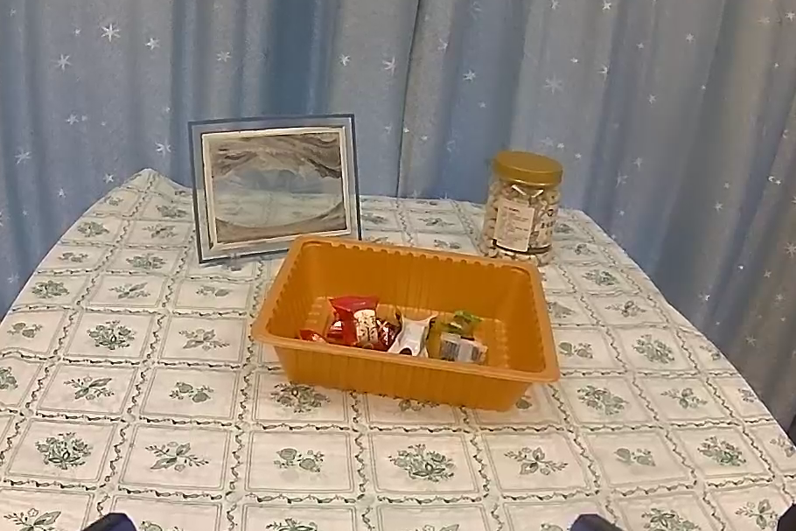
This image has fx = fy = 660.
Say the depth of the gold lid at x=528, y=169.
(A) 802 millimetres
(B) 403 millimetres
A
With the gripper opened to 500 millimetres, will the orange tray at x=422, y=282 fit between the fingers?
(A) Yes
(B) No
A
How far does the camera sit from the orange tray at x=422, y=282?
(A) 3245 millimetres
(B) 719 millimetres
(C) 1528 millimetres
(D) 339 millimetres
B
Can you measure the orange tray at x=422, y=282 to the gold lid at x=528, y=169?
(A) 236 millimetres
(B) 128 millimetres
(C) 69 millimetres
A
